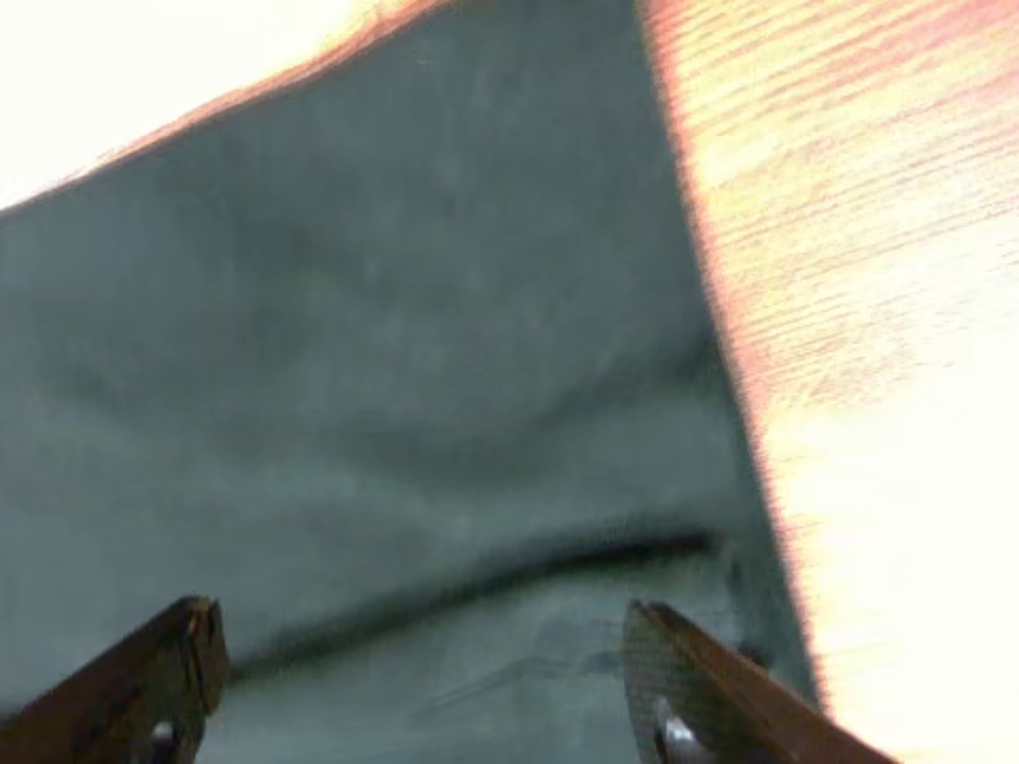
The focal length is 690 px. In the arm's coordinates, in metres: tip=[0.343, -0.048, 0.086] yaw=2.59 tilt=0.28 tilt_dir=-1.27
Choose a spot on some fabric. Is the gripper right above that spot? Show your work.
Fabric: at (308, 363)
Going straight down, the gripper lands at: (500, 418)
Offset right in the picture ≈ -0.056 m
Offset up in the picture ≈ 0.013 m
Picture right, in the arm's axes = (cos(yaw), sin(yaw)) = (cos(2.59), sin(2.59)) = (-0.852, 0.524)
Picture up, in the arm's axes = (-sin(yaw), cos(yaw)) = (-0.524, -0.852)
Move = offset right × picture right + offset up × picture up = -0.056 × (-0.852, 0.524) + 0.013 × (-0.524, -0.852) = (0.041, -0.040) m
Goal = tip + move = (0.343, -0.048) + (0.041, -0.040) = (0.384, -0.088) m
Distance to move = √(0.041² + (-0.040)²) = 0.057 m
Lined up (within 0.02 m)? 0.057 ≥ 0.02, so no
